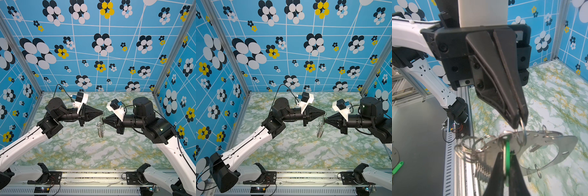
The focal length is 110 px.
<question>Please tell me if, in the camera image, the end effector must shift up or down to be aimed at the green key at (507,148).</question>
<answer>up</answer>
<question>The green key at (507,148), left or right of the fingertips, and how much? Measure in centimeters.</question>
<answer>0.4 right</answer>
